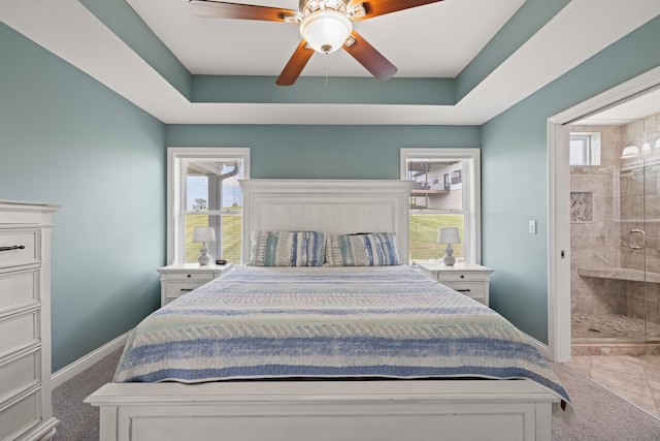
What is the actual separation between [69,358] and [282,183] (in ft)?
7.79

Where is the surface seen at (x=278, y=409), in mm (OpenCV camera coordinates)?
(-211, 778, 1299)

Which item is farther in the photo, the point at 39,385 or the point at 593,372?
the point at 593,372

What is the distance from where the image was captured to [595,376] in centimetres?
245

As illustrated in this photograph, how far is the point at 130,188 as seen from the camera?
10.2ft

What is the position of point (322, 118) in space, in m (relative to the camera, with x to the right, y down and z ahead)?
(-0.09, -1.15, 3.56)

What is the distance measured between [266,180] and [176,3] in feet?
5.92

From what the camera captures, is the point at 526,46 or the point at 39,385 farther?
the point at 526,46

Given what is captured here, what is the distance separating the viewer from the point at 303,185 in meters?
3.60

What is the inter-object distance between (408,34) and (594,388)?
2.98 meters

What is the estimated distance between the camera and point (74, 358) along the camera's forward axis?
2.41 metres

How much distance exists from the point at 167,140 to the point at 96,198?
4.44 feet

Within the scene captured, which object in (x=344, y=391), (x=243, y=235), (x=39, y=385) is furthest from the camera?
(x=243, y=235)

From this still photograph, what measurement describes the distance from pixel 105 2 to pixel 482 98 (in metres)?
3.03

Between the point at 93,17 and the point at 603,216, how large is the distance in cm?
523

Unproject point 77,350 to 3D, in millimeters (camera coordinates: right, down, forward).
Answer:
(-1957, 1008, 2443)

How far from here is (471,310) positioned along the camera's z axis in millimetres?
1562

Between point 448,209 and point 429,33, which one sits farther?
point 448,209

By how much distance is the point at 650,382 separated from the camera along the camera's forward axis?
2.38 meters

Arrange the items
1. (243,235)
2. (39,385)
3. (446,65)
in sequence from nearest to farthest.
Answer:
(39,385) < (446,65) < (243,235)

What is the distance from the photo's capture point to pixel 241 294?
187 cm

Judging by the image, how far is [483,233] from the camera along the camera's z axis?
12.5ft

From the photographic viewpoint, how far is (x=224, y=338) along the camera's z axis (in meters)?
1.41
